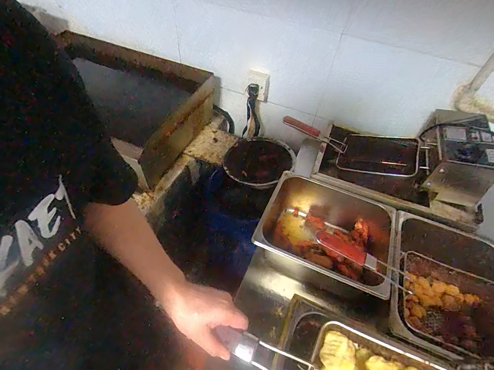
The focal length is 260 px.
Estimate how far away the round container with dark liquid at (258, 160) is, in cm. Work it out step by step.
Edge pixels: (222, 162), (295, 162)
Actual span ~ 29.1 cm
Apparent span = 295 - 222 = 73 px
Depth = focal length * actual span / apparent span = 260 * 29.1 / 73 = 103.6 cm
